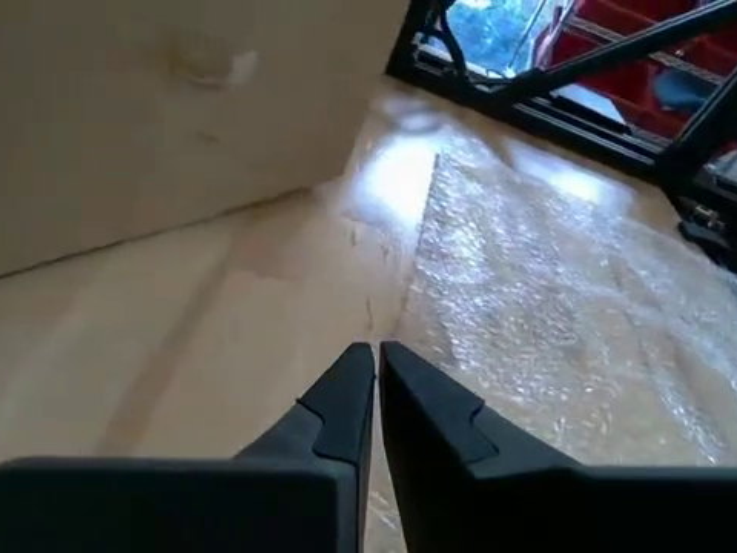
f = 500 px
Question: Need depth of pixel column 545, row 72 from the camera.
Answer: 54.3 centimetres

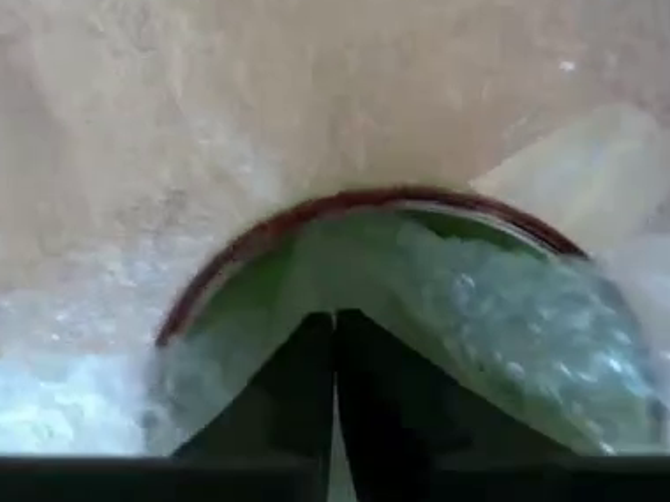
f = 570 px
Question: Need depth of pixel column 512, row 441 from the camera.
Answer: 6.3 centimetres

